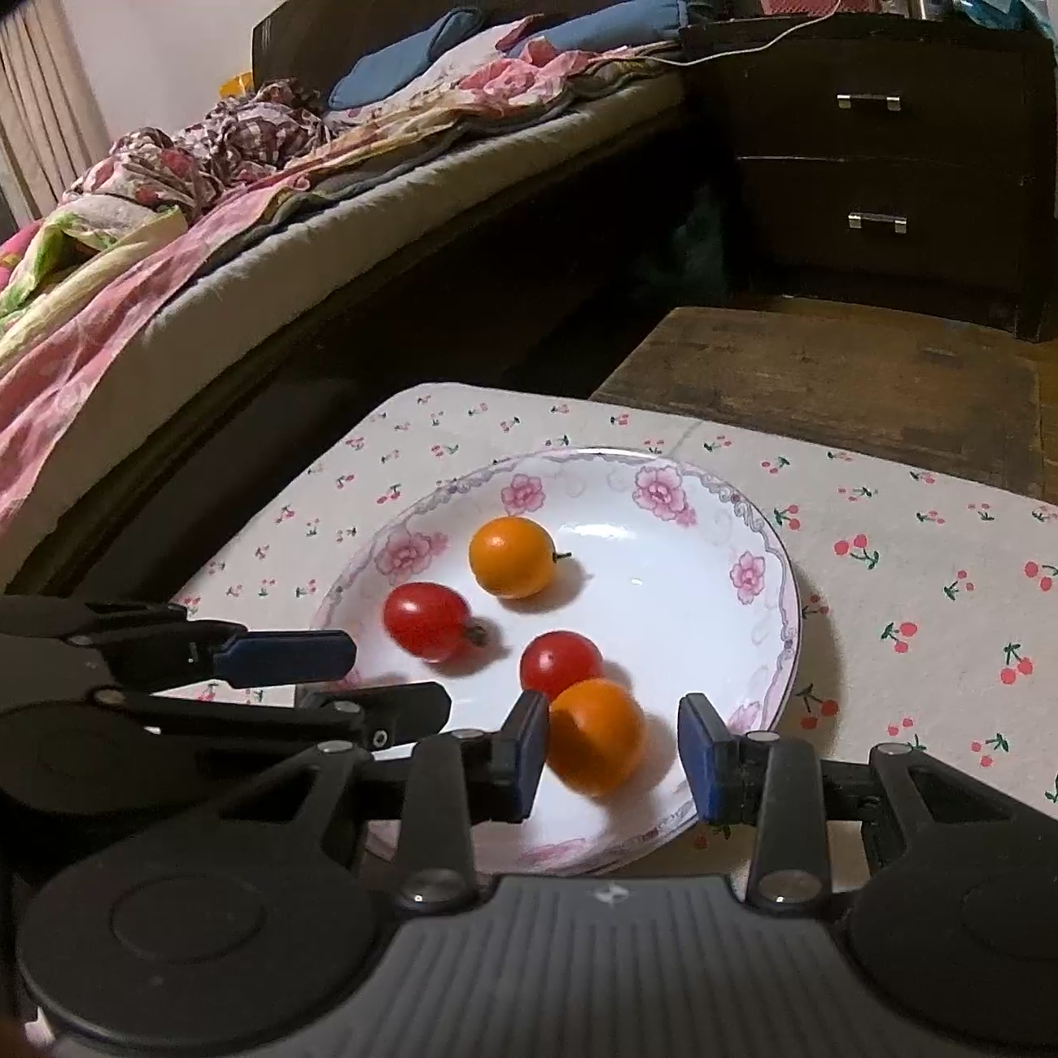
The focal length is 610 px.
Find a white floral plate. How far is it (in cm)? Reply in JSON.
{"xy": [758, 570], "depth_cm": 20.6}
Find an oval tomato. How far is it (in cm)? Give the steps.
Position in the image: (428, 620)
Edges: (425, 582), (428, 663)
Size in the image = √((428 − 425)² + (663 − 582)²) = 81 px
True size ≈ 3.2 cm
Distance = focal length × true size ÷ size in the image = 610 × 3.2 ÷ 81 = 24.1 cm
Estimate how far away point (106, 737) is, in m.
0.088
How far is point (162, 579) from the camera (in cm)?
32.1
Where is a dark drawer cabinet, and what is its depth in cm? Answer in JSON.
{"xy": [882, 155], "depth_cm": 66.3}
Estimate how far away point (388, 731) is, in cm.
17.0
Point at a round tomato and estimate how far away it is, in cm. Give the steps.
Position in the image: (560, 662)
Edges: (520, 681), (594, 645)
Size in the image = √((594 − 520)² + (681 − 645)²) = 82 px
True size ≈ 2.7 cm
Distance = focal length × true size ÷ size in the image = 610 × 2.7 ÷ 82 = 20.1 cm
